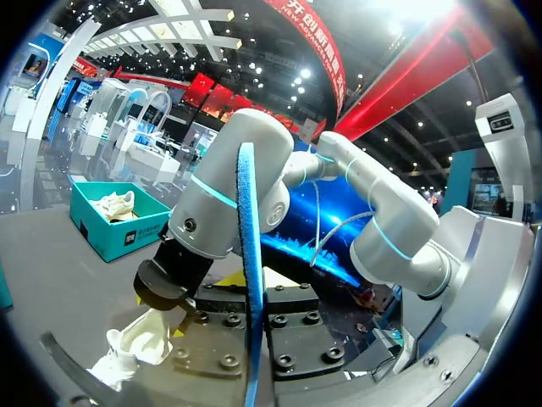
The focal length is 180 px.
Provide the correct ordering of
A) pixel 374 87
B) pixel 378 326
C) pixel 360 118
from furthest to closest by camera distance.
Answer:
pixel 360 118 → pixel 374 87 → pixel 378 326

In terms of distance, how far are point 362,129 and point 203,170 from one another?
5.83 m

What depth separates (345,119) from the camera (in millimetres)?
4860

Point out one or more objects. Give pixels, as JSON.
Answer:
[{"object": "insole", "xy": [247, 271]}]

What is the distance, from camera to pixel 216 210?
0.19 meters

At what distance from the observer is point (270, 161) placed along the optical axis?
190mm

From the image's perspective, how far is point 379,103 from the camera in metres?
3.25

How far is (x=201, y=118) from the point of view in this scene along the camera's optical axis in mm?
6140

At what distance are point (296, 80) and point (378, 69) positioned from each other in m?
2.62

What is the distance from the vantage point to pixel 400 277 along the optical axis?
0.25 m

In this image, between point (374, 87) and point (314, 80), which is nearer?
point (374, 87)

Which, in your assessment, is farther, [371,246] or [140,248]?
[140,248]

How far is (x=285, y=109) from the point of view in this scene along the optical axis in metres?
6.43

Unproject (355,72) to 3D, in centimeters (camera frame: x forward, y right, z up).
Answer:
(347.2, 247.8, 356.9)

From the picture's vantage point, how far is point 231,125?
7.40 inches

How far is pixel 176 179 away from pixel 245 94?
14.290ft

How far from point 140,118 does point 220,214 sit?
5978mm

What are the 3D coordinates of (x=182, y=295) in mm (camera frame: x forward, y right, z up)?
(191, -105, -119)
